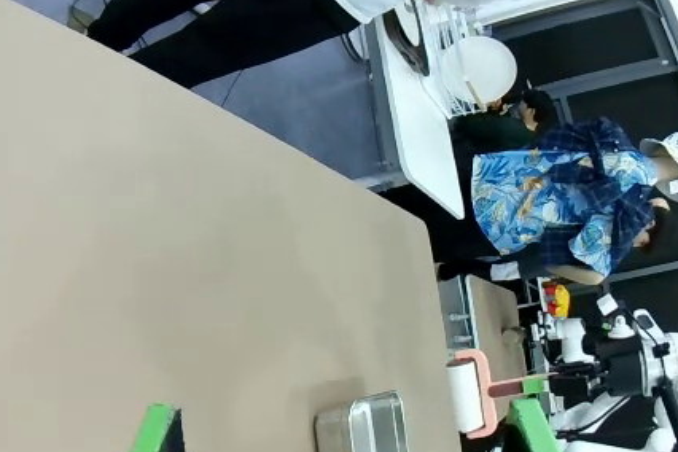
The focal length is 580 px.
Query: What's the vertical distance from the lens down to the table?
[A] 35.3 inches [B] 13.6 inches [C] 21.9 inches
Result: B
